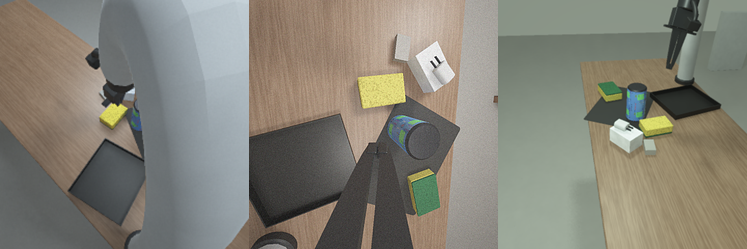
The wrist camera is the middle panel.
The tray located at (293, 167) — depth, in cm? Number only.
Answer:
31.5
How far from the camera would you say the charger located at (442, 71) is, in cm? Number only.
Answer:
26.1
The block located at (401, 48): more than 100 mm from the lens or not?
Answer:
Yes
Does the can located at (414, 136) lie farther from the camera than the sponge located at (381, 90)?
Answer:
No
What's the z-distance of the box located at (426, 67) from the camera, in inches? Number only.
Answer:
10.9
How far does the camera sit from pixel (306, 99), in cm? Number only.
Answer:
29.8
